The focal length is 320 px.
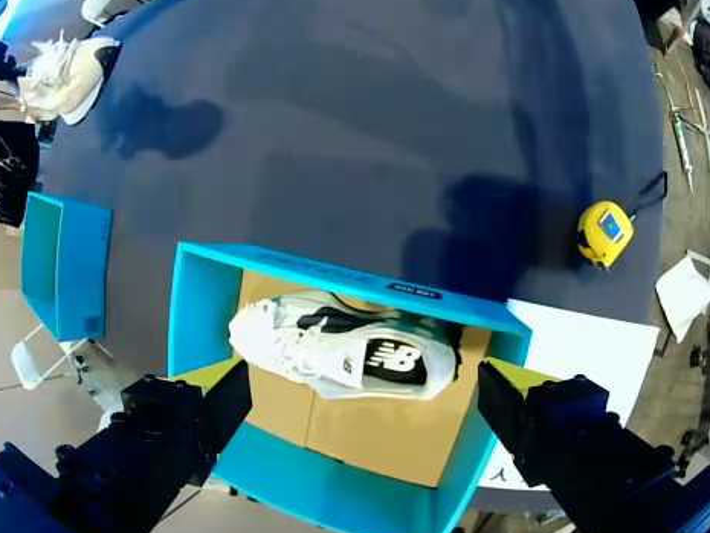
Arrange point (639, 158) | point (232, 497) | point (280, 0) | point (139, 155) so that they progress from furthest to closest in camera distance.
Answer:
point (232, 497) > point (139, 155) > point (280, 0) > point (639, 158)

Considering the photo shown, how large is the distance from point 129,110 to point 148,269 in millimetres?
400

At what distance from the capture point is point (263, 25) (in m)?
0.457

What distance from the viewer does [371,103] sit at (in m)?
0.408

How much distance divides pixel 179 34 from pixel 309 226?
60.1cm

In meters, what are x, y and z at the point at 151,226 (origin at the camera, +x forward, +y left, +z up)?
(0.529, 0.391, 0.068)

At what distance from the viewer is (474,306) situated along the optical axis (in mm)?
309

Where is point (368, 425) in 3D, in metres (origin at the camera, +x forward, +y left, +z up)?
(0.416, -0.018, -0.224)

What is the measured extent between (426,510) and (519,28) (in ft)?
2.329

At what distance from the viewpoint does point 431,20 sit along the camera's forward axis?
0.378 metres

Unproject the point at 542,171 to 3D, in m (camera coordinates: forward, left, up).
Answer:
(0.350, -0.240, 0.117)

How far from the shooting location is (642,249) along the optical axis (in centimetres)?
31.1

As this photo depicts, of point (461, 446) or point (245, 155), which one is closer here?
point (461, 446)

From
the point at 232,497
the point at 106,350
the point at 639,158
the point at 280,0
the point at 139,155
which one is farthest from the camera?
the point at 232,497

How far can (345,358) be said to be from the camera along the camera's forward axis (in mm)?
318

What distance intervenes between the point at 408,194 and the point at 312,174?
137 millimetres

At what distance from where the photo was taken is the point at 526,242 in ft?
1.181

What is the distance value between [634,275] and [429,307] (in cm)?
32.0

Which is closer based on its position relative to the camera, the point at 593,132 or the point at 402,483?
the point at 593,132

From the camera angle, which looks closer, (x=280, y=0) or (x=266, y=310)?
(x=266, y=310)

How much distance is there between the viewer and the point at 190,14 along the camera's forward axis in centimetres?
51.8

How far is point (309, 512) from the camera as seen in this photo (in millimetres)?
313

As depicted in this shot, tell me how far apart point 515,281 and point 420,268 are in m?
0.122
